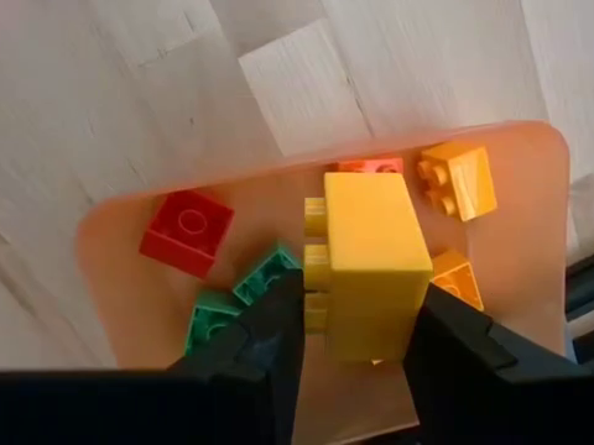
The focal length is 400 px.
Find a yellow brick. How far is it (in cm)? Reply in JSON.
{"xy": [454, 168], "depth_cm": 18.5}
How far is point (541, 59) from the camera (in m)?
0.209
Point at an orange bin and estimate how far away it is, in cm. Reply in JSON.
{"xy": [355, 402], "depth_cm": 22.9}
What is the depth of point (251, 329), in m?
0.069
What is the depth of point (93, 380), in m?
0.035
